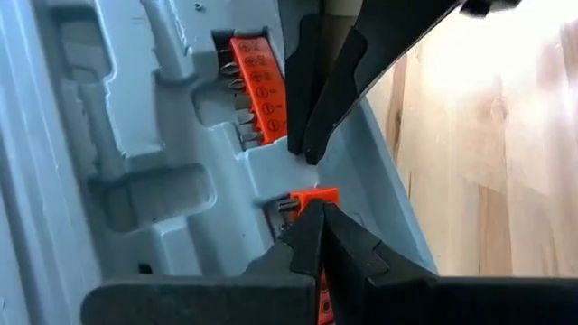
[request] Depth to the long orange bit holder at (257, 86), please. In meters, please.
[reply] Around 0.123 m.
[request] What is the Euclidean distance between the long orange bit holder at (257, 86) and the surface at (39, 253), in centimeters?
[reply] Around 9.5 cm.
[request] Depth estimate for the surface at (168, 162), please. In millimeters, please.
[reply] Around 109 mm.
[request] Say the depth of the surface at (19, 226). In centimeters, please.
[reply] Around 8.9 cm.
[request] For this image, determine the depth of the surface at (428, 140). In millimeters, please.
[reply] Around 166 mm.
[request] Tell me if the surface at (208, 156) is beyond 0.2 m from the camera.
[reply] No.
